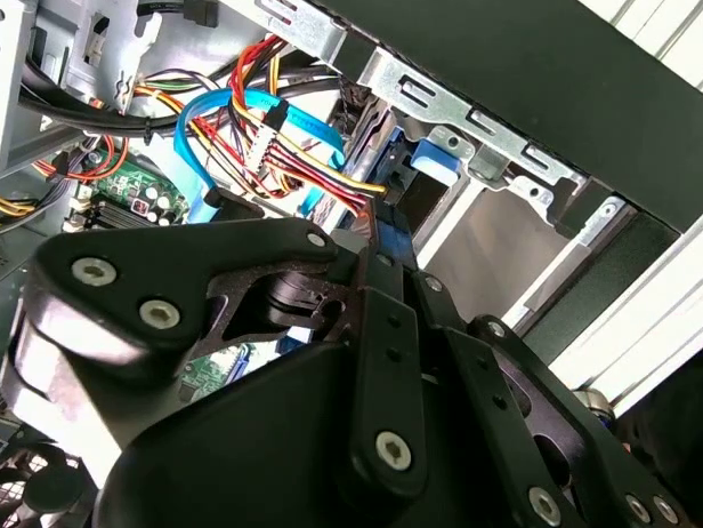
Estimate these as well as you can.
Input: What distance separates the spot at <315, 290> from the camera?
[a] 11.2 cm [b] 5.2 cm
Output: a
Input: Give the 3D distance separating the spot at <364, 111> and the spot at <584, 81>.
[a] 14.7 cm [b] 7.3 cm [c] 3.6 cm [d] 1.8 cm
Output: a
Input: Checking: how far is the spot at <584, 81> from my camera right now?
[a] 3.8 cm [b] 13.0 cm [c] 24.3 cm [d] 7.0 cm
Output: b
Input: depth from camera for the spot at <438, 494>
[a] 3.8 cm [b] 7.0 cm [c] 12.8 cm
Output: b
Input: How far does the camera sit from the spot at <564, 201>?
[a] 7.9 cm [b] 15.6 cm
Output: b
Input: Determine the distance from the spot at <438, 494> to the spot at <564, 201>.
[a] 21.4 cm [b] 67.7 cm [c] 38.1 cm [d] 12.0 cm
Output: d
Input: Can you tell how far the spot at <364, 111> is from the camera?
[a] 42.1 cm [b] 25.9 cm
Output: b
